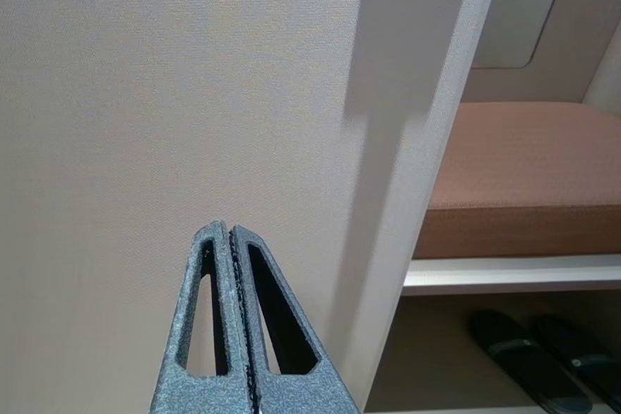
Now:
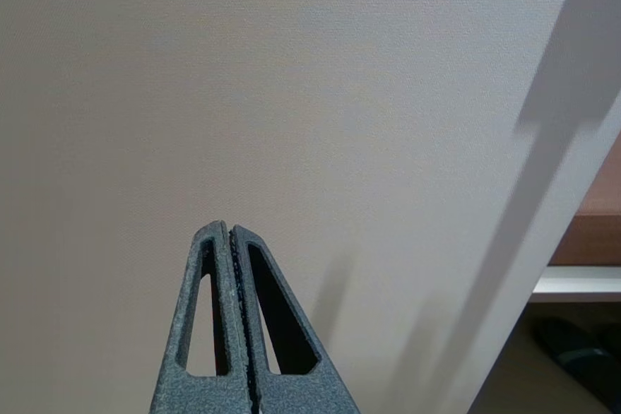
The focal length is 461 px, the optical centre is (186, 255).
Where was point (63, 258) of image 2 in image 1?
out of view
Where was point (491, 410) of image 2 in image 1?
[426, 403]
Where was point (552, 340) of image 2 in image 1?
[485, 331]
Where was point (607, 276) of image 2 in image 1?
[503, 267]
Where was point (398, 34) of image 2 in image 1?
[204, 34]
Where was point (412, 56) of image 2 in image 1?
[223, 55]
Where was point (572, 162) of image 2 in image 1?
[409, 155]
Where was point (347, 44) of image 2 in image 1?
[154, 45]
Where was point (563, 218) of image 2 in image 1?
[414, 211]
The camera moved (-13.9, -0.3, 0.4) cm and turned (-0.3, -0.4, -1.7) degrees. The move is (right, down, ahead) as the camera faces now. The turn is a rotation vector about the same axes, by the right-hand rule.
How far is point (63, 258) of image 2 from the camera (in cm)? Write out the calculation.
Same point in image 1: out of view, so can't triangulate
Estimated depth ≈ 44.5 cm
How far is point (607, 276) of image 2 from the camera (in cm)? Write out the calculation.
Same point in image 1: (503, 267)
Lens distortion: too large to triangulate
Estimated depth ≈ 63.5 cm
